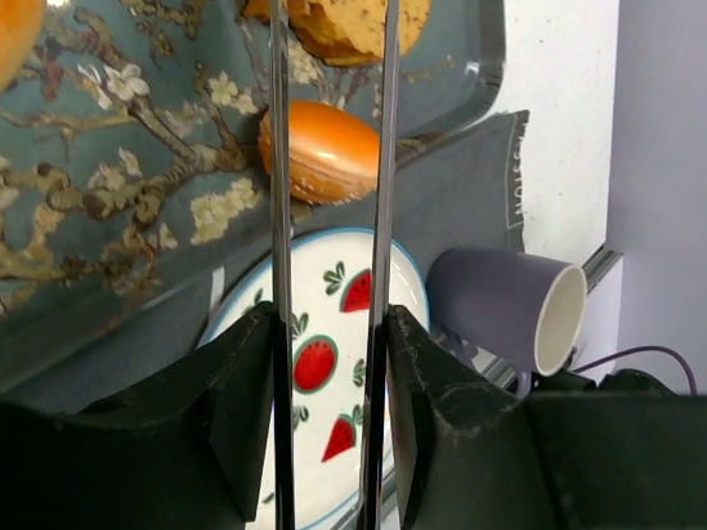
Q: For my depth test, please say which of point <274, 403> and point <331, 205> is the farther object. Answer in JSON.
A: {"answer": "point <331, 205>"}
Q: Compute the depth of point <434, 147> in camera coordinates. (in m) Answer in JSON.
A: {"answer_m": 0.364}
Q: Which object, point <150, 529> or point <205, 311>, has more distance to the camera? Answer in JSON.
A: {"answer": "point <205, 311>"}
Q: what is distance of point <581, 93> to the camera
(in m) Answer in JSON.
A: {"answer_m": 0.546}
